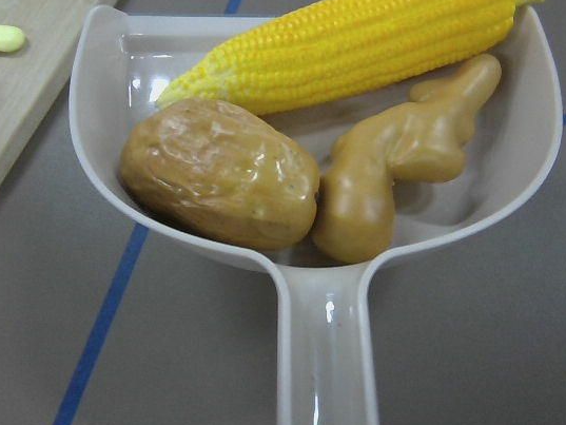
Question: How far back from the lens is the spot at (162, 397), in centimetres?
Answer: Close to 29.9 centimetres.

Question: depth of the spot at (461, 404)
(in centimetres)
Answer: 28.8 centimetres from the camera.

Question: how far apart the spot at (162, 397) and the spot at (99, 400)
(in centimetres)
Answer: Close to 3.8 centimetres.

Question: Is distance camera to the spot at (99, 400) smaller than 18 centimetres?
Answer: No

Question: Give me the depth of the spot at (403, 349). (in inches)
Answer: The spot at (403, 349) sits about 11.9 inches away.

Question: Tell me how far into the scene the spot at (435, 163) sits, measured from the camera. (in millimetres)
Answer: Roughly 211 millimetres from the viewpoint.

